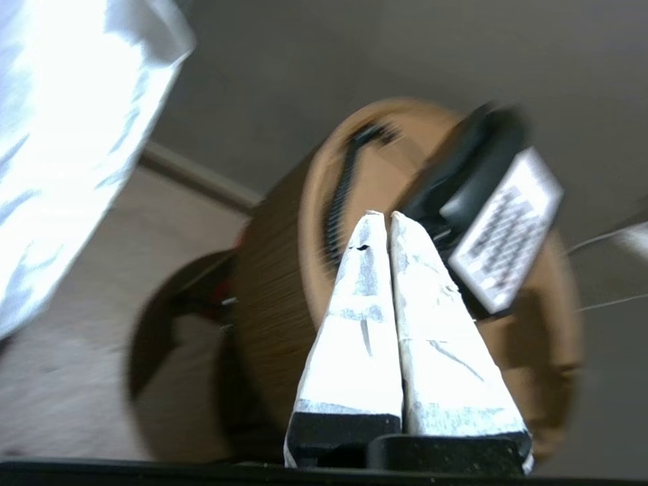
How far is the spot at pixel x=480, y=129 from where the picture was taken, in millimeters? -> Approximately 473 mm.
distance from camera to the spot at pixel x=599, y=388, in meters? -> Approximately 1.012 m.
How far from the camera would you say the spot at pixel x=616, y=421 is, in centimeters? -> Approximately 94.8 cm.
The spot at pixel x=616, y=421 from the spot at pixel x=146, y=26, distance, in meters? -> Approximately 1.164 m.
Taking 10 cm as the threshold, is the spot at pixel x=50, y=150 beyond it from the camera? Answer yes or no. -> Yes.
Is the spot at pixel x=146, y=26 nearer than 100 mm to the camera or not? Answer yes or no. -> No.
